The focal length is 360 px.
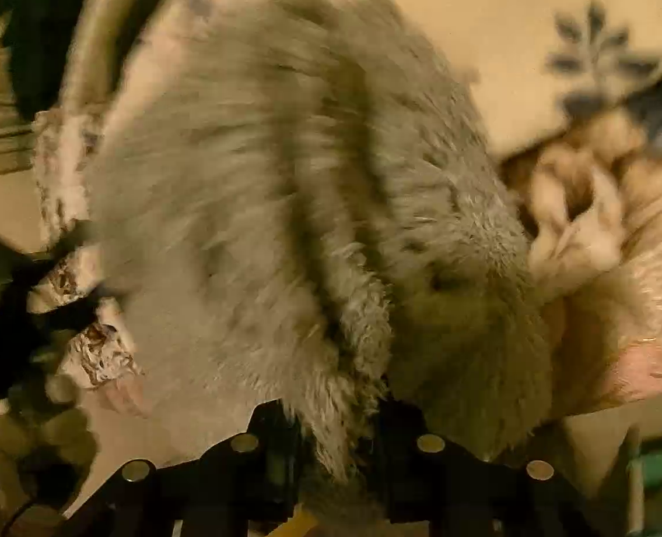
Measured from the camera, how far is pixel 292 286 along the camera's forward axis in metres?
0.109

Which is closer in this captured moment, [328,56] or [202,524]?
[202,524]

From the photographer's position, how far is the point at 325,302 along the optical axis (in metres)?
0.106

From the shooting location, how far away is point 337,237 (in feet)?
0.357

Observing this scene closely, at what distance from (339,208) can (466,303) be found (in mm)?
50

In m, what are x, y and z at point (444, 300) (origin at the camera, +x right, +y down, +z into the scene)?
(0.035, 0.010, 0.107)

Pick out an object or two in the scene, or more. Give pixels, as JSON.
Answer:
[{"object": "pants", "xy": [293, 213]}]

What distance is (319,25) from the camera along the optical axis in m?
0.119

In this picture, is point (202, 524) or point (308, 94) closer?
point (202, 524)

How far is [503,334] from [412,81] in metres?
0.101

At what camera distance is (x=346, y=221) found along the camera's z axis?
0.109 meters

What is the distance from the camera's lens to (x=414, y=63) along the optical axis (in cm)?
12.6

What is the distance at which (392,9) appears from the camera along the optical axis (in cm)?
13.6

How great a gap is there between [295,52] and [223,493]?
0.468ft

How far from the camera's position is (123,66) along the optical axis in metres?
0.335

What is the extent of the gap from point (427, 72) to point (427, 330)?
0.103 m

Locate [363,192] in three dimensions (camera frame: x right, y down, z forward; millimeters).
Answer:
(10, -25, 113)
